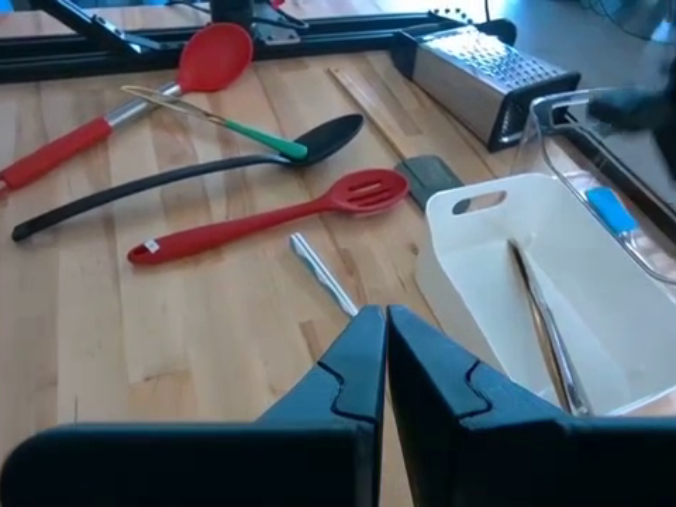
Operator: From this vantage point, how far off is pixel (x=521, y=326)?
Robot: 381 millimeters
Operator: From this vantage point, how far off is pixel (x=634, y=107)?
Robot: 327 millimeters
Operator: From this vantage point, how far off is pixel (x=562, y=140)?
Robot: 572 millimeters
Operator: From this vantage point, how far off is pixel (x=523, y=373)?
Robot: 353 millimeters
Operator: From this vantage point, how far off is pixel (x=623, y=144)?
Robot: 546 millimeters
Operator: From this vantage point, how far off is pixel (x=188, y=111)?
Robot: 532 millimeters
